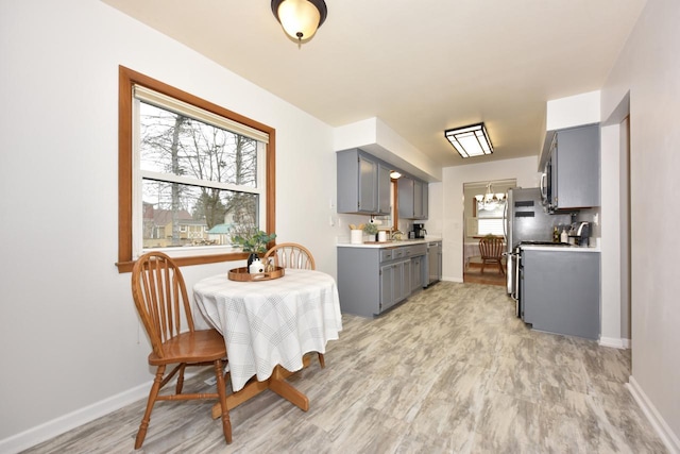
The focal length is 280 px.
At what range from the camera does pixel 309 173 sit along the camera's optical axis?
3400 millimetres

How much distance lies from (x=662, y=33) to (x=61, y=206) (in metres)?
3.45

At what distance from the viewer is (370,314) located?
11.7 ft

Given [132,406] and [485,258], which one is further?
[485,258]

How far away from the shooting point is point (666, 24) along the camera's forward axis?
1.51 metres

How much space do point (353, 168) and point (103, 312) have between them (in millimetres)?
2888

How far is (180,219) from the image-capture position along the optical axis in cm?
223

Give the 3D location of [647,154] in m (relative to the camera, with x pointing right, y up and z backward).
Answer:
(1.82, 0.43, -1.68)

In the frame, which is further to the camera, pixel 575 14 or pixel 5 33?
pixel 575 14

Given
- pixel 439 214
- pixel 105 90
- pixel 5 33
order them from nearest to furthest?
pixel 5 33, pixel 105 90, pixel 439 214

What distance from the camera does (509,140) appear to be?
173 inches

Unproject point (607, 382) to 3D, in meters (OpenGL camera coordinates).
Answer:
(1.90, -1.10, -2.02)

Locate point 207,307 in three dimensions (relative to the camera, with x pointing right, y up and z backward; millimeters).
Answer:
(-739, -451, -1587)

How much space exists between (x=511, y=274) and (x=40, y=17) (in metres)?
5.02

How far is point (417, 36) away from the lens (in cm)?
205

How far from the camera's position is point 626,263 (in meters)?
2.63

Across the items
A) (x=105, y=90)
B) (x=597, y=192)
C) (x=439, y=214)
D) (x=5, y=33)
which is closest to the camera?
(x=5, y=33)

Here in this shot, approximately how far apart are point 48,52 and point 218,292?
1.60m

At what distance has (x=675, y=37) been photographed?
1427mm

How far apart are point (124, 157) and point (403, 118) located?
294cm

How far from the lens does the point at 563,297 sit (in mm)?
2902

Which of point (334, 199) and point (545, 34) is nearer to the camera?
point (545, 34)

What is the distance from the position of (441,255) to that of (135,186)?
5.47 metres
